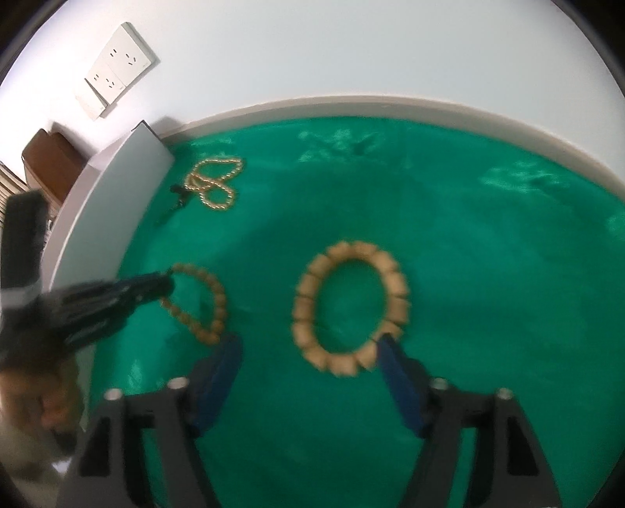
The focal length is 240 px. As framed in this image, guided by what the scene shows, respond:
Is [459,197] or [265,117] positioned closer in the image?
[459,197]

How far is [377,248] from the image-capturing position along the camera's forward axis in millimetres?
167

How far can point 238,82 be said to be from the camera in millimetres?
201

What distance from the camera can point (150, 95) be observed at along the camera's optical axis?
21.9cm

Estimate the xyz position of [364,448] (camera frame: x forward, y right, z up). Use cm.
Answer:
(12.5, 3.7, -12.2)

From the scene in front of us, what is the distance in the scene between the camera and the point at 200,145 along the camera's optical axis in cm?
28.7

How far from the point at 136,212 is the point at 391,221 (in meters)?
0.343

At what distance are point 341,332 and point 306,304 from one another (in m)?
0.031

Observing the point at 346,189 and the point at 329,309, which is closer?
the point at 329,309

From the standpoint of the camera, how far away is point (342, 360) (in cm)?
14.5

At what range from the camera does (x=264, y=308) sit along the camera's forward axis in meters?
0.182

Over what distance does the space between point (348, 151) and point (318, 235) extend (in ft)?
0.299

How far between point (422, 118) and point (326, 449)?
28.4 cm

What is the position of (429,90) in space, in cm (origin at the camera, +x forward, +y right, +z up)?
(15.3, 11.0, 16.2)

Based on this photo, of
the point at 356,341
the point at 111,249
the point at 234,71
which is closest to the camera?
the point at 356,341

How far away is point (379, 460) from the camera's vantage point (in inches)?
4.65

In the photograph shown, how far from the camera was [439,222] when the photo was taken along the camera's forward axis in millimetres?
167

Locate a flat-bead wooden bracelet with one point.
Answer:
(395, 281)
